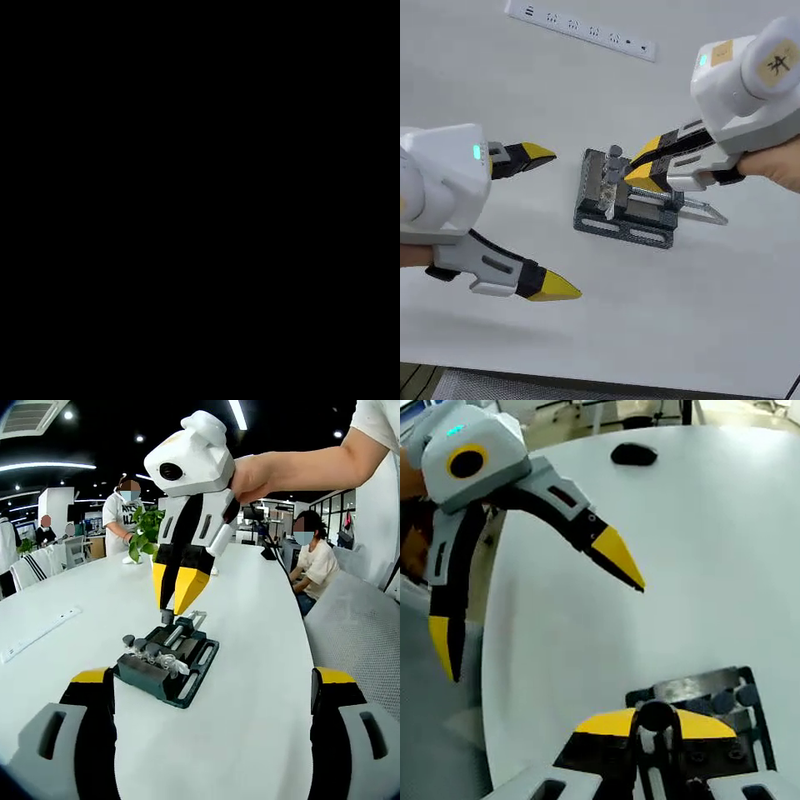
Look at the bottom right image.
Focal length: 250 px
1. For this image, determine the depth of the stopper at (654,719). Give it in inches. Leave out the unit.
4.6
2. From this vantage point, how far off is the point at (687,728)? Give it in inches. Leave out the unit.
3.2
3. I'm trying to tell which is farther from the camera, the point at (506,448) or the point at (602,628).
point at (602,628)
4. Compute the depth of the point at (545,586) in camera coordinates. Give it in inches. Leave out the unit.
13.0
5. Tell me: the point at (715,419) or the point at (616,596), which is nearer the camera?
point at (616,596)
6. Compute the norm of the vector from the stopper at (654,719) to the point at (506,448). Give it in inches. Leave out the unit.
7.2
